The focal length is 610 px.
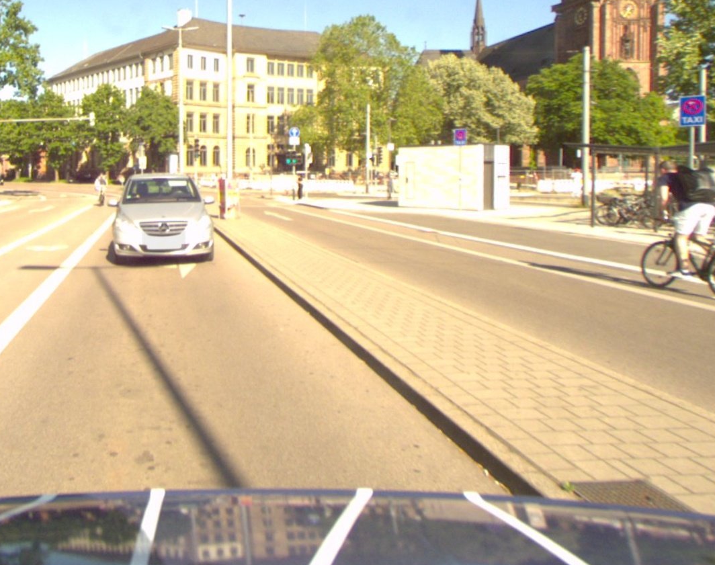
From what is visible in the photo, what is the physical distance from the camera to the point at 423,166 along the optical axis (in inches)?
1154

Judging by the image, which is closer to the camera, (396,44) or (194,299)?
(194,299)

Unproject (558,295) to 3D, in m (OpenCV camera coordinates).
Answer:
(2.50, 0.11, 9.73)

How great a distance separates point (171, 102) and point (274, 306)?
70756 mm

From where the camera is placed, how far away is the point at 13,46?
37.5m

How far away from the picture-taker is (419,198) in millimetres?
29649

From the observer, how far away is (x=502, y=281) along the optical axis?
421 inches

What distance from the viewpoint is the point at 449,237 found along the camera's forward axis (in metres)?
18.0

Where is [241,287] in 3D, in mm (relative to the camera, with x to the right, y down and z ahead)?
(-1711, 112, 9005)

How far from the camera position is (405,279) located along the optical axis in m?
10.1

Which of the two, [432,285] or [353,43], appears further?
[353,43]

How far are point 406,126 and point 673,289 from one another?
2562 inches

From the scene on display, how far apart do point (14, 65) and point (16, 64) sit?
675 millimetres

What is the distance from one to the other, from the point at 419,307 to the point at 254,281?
2.83m

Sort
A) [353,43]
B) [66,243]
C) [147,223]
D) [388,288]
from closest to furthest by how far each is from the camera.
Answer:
[388,288], [147,223], [66,243], [353,43]

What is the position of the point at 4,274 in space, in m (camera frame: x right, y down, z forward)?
(-6.05, 0.01, 9.54)

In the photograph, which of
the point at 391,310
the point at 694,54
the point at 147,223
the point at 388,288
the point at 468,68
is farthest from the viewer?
the point at 468,68

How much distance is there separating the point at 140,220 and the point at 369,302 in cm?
417

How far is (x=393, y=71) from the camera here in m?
70.7

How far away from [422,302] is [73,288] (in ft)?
16.0

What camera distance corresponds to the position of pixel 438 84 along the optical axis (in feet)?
255

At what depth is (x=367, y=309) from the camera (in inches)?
287
